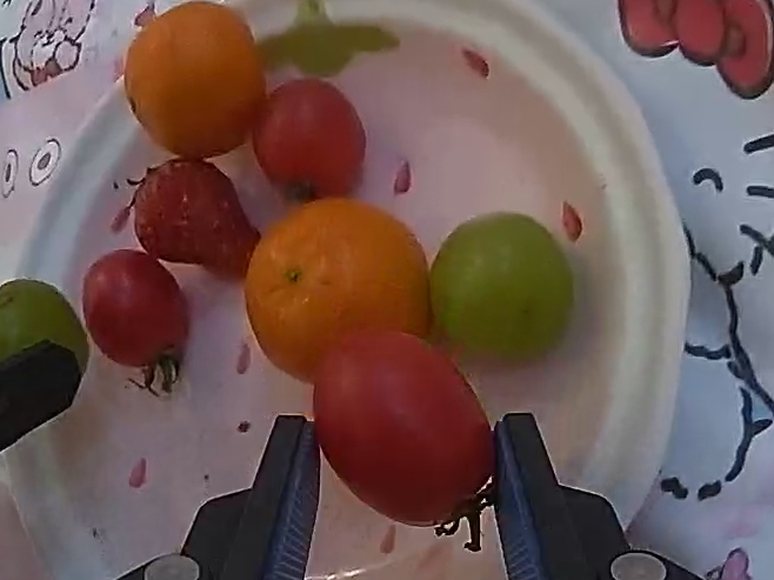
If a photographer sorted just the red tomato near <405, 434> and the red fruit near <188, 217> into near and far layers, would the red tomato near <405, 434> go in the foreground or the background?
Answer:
the foreground
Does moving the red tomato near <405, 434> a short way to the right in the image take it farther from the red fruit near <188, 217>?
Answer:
yes
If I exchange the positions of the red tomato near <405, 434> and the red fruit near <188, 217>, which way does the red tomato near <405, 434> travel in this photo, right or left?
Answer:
left
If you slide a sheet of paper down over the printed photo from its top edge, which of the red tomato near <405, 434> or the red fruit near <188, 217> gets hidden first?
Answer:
the red fruit
